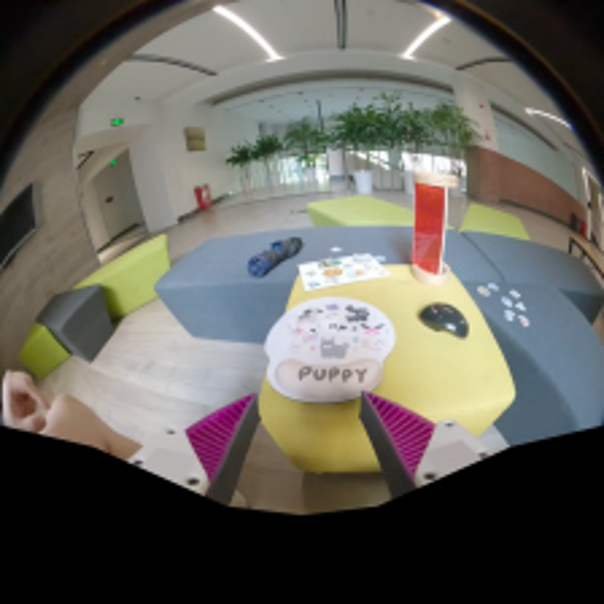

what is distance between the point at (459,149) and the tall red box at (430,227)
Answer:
Measured in 3D, the distance from the point at (459,149) to the tall red box at (430,227) is 459 cm.
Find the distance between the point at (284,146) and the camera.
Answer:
Measured from the camera, the point at (284,146) is 524 cm away.
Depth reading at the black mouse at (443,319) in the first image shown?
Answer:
The photo places the black mouse at (443,319) in the first image shown at a depth of 37 cm.
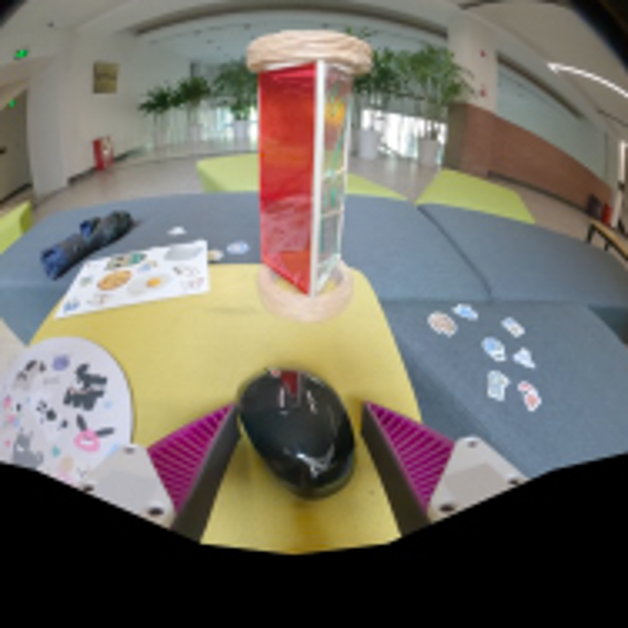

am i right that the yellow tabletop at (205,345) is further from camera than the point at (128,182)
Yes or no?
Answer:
No.
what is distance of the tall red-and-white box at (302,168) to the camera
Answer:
From the look of it, the tall red-and-white box at (302,168) is 21 cm from the camera.
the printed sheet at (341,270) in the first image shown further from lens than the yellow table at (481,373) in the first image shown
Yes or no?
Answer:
Yes.
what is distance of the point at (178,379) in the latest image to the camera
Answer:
The point at (178,379) in the latest image is at a depth of 22 cm.
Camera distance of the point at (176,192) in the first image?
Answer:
The point at (176,192) in the first image sits 405 cm from the camera.
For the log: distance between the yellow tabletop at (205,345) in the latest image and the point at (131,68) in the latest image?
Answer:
The straight-line distance between the yellow tabletop at (205,345) in the latest image and the point at (131,68) in the latest image is 674 cm.
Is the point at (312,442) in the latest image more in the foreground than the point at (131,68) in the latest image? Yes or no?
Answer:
Yes.
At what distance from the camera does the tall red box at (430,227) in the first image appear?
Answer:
The z-distance from the camera to the tall red box at (430,227) in the first image is 44 cm.
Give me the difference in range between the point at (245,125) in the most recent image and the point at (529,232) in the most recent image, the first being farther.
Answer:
From the viewpoint, the point at (245,125) in the most recent image is farther than the point at (529,232) in the most recent image by approximately 408 cm.
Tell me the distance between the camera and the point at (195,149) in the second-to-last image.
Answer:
Looking through the camera, the point at (195,149) in the second-to-last image is about 429 cm away.
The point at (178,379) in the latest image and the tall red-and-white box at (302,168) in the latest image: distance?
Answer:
Between the point at (178,379) in the latest image and the tall red-and-white box at (302,168) in the latest image, the distance is 20 cm.
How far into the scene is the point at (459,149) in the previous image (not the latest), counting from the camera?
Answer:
The camera is separated from the point at (459,149) in the previous image (not the latest) by 294 cm.
